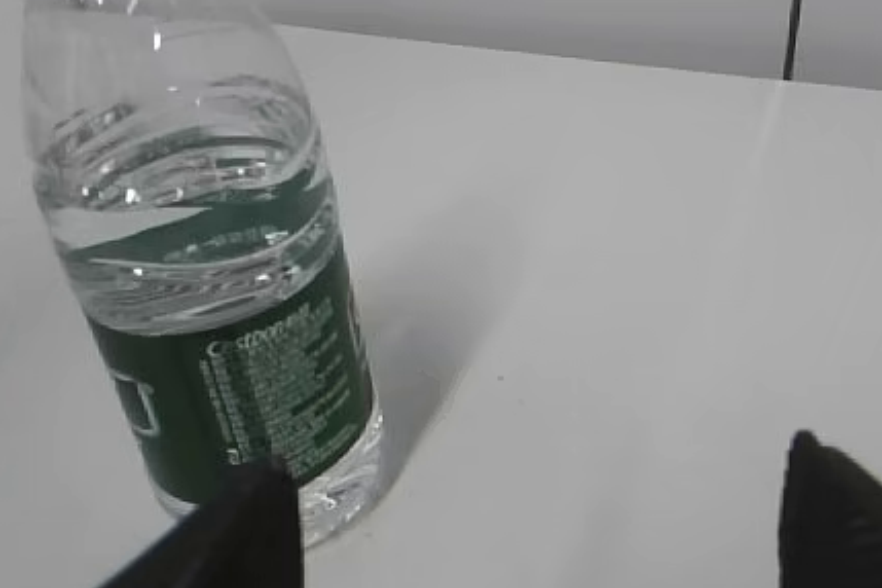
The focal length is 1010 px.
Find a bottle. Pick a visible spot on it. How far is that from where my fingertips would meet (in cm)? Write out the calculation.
Where the fingertips would meet: pixel (539, 506), depth ~ 12.1 cm
Bottle: pixel (206, 233), depth ~ 20.0 cm
Ahead = object depth - fingertip depth = 20.0 - 12.1 = 7.9 cm
Right of the fingertips ~ -6.6 cm
Down from the fingertips ~ -3.8 cm
Total distance = sqrt(ahead**2 + right**2 + down**2) = sqrt(7.9**2 + (-6.6)**2 + (-3.8)**2) = 11.0 cm
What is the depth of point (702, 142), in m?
0.421
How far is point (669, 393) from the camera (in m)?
0.303
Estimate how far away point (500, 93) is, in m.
0.466
